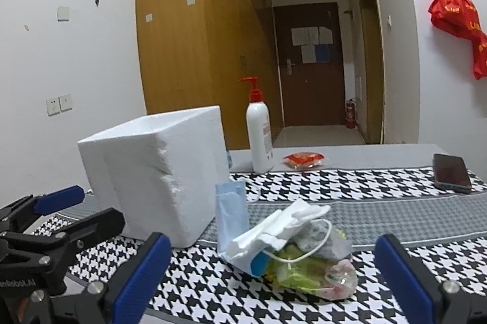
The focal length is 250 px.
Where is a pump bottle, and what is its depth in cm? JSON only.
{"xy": [259, 132], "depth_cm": 48.6}
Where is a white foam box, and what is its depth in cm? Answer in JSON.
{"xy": [160, 176], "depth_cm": 26.2}
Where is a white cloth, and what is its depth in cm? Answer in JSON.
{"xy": [284, 224], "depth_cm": 21.5}
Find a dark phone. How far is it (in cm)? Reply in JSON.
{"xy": [452, 172], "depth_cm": 39.0}
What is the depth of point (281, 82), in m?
3.853
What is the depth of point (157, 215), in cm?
28.6
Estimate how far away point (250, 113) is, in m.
0.476
